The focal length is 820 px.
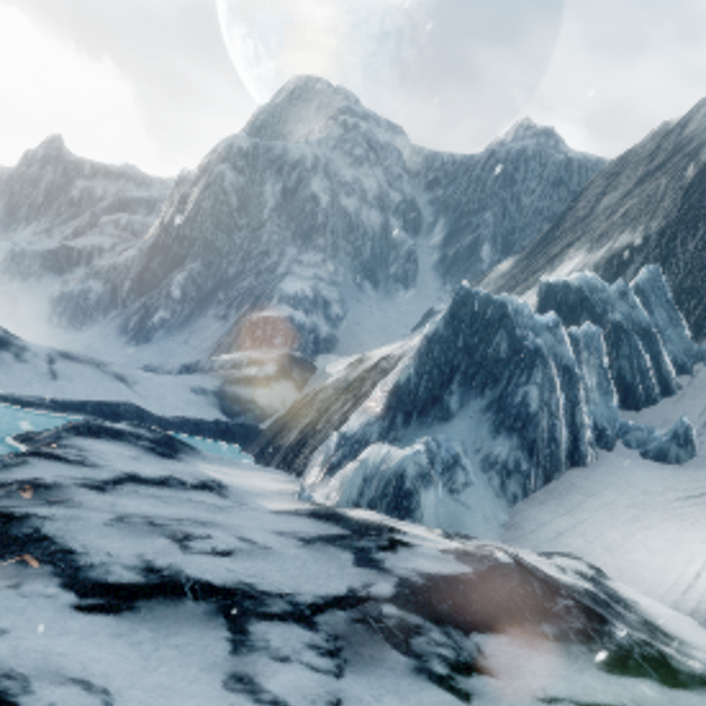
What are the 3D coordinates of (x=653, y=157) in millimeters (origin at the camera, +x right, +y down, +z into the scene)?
(16556, -10373, 46795)

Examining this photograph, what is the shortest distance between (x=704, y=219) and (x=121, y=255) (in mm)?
48529

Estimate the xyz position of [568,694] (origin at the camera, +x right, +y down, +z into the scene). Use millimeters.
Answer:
(2592, 4094, 9269)

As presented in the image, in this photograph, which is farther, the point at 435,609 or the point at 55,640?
the point at 435,609

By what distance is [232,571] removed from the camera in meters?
10.7

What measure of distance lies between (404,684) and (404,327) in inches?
2253

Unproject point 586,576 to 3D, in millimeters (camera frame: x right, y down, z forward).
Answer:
(4980, 4773, 16801)

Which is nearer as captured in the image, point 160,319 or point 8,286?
point 160,319

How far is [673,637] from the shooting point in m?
14.3

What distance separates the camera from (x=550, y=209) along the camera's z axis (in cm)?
7471

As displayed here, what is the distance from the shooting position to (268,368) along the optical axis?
4856 cm

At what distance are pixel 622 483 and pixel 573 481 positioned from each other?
4.69 ft

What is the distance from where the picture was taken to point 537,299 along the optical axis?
3358 centimetres

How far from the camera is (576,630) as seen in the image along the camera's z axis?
11312 millimetres

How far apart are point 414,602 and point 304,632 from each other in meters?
1.97

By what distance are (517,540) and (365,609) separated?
11.1 metres

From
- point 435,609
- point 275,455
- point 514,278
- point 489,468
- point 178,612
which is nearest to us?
point 178,612

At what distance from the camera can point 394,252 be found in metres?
72.2

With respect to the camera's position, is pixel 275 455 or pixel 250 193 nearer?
pixel 275 455

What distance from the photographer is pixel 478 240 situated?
74590mm

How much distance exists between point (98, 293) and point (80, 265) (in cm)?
943

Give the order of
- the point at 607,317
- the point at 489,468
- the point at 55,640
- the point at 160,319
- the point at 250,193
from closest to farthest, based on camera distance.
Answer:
the point at 55,640 → the point at 489,468 → the point at 607,317 → the point at 160,319 → the point at 250,193

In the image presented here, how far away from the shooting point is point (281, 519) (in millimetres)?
15769
